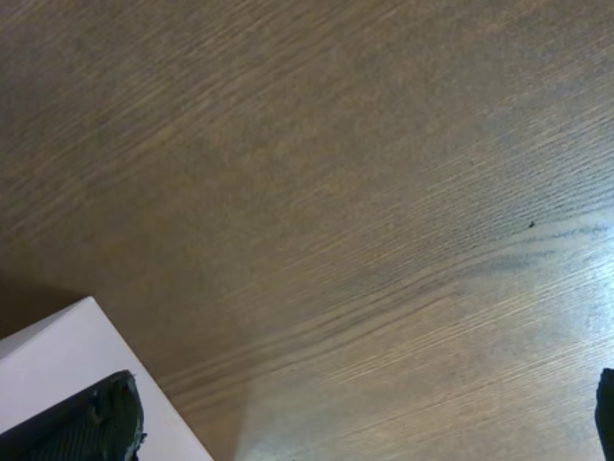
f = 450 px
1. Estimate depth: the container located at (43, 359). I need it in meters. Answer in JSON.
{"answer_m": 0.282}
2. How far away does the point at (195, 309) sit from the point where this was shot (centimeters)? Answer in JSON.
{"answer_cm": 32.4}
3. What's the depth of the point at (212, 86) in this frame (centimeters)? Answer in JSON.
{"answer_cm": 27.0}
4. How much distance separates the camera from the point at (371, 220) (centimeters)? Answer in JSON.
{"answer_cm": 27.8}
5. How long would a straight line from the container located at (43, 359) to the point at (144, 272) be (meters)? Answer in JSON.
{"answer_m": 0.076}
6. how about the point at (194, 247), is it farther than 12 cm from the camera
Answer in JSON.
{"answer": true}
